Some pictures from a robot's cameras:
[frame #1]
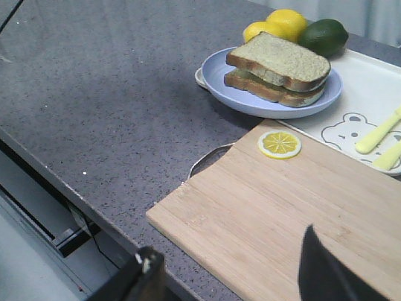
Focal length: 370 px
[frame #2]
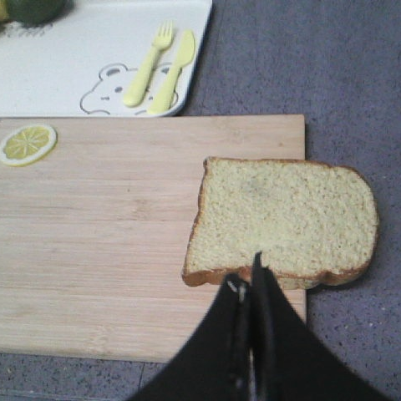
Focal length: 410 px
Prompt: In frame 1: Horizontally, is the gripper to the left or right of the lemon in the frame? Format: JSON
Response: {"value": "left"}

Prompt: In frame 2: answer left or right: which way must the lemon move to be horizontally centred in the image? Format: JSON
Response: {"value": "right"}

